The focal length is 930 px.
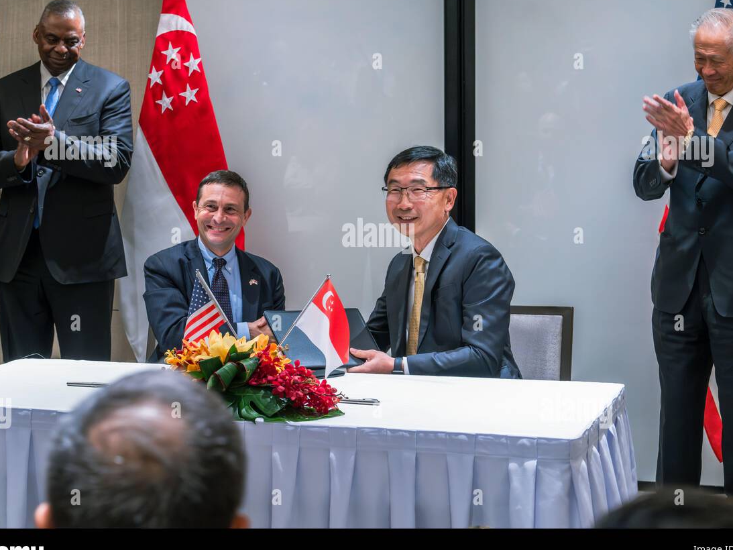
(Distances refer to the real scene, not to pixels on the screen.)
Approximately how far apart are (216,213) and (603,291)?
1.81 metres

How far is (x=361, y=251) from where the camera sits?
4.52 metres

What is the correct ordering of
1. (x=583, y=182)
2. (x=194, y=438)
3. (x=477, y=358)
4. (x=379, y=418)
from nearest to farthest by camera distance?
(x=194, y=438), (x=379, y=418), (x=477, y=358), (x=583, y=182)

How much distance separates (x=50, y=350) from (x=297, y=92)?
5.49 feet

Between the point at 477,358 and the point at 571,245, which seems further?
the point at 571,245

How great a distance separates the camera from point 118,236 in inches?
160

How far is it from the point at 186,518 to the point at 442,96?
380cm

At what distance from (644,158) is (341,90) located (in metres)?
1.64

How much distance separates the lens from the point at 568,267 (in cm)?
430

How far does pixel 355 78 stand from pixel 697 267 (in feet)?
6.34

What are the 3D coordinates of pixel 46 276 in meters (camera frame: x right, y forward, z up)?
(-1.34, 3.92, -0.01)

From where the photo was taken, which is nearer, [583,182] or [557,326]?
[557,326]

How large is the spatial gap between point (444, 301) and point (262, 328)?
26.8 inches

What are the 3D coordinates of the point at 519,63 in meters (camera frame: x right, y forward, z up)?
(0.71, 4.30, 0.98)

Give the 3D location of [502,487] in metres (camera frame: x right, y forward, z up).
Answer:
(0.31, 2.13, -0.49)

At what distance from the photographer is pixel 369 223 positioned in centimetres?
449

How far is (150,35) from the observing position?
4.70m

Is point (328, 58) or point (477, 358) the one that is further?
point (328, 58)

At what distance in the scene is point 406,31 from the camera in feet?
14.4

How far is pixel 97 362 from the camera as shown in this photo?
10.4ft

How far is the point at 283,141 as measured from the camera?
4.56 metres

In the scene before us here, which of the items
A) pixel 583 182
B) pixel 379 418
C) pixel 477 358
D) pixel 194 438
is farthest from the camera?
pixel 583 182

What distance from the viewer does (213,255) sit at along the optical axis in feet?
12.2
